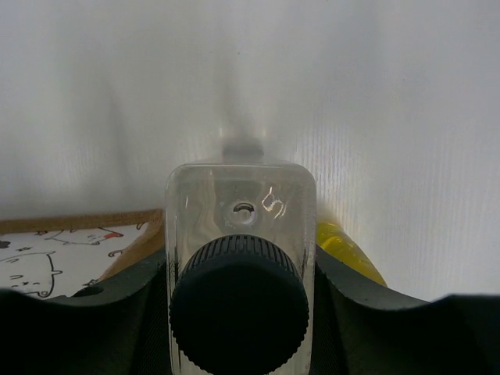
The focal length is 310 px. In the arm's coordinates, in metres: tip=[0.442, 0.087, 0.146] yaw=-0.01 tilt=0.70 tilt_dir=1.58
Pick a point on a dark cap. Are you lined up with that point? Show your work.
Dark cap: pixel (239, 305)
Going straight down, the gripper lands at: (242, 231)
Gap right in the image: about 0.001 m
Gap up in the image: about -0.002 m
Image right, in the arm's axes = (cos(yaw), sin(yaw)) = (cos(-0.01), sin(-0.01)) = (1.000, -0.010)
Image up, in the arm's axes = (-sin(yaw), cos(yaw)) = (0.010, 1.000)
Move = gap right * image right + gap up * image up = 0.001 * (1.000, -0.010) + (-0.002) * (0.010, 1.000) = (0.001, -0.002) m
Goal = tip + move = (0.442, 0.087) + (0.001, -0.002) = (0.443, 0.085) m
Distance to move = sqrt(0.001^2 + (-0.002)^2) = 0.002 m
Lined up (within 0.02 m)? 0.002 < 0.02, so yes
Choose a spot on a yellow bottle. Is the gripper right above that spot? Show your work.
Yellow bottle: pixel (348, 249)
Going straight down, the gripper lands at: (242, 231)
Gap right in the image: about 0.076 m
Gap up in the image: about -0.035 m
Image right, in the arm's axes = (cos(yaw), sin(yaw)) = (cos(-0.01), sin(-0.01)) = (1.000, -0.010)
Image up, in the arm's axes = (-sin(yaw), cos(yaw)) = (0.010, 1.000)
Move = gap right * image right + gap up * image up = 0.076 * (1.000, -0.010) + (-0.035) * (0.010, 1.000) = (0.076, -0.036) m
Goal = tip + move = (0.442, 0.087) + (0.076, -0.036) = (0.518, 0.051) m
Distance to move = sqrt(0.076^2 + (-0.036)^2) = 0.084 m
Lined up (within 0.02 m)? 0.084 >= 0.02, so no
